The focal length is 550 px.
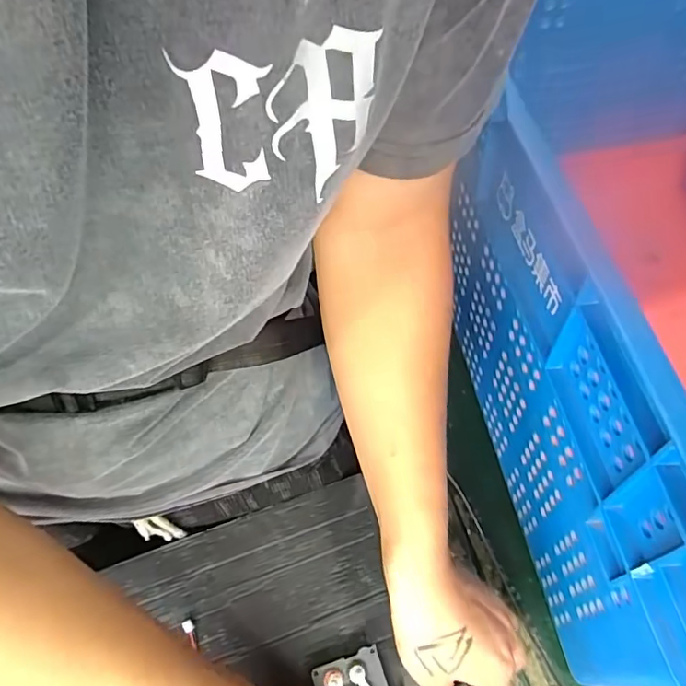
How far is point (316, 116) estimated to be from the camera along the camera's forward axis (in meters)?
0.197

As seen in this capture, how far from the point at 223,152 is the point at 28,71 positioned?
59 millimetres

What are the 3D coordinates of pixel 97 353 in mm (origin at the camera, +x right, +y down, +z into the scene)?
(-115, 6, 264)

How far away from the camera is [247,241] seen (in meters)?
0.222

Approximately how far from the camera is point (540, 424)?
0.384 metres

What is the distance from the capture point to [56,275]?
0.229 m

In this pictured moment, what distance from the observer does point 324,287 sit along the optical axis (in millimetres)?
355

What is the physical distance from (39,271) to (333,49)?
138 millimetres

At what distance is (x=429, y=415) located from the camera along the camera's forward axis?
1.125 feet

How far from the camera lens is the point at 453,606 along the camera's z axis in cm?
34.1

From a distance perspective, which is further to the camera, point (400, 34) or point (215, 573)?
point (215, 573)

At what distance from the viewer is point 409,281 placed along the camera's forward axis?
33.1cm

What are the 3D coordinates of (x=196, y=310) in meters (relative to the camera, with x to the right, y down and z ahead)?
(-0.065, -0.014, 0.251)

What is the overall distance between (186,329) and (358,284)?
0.389ft

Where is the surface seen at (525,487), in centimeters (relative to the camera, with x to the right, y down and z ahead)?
(15.3, 12.1, 44.1)

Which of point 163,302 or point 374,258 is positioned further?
point 374,258

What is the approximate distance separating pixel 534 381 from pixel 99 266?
0.933 ft

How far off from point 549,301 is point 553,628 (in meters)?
0.295

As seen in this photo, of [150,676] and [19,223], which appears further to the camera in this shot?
[150,676]

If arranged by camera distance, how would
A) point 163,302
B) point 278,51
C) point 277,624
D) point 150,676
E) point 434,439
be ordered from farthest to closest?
point 277,624, point 434,439, point 150,676, point 163,302, point 278,51

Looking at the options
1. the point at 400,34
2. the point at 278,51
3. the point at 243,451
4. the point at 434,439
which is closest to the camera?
the point at 278,51

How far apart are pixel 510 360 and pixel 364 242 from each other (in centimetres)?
16.9

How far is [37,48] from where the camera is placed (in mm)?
161
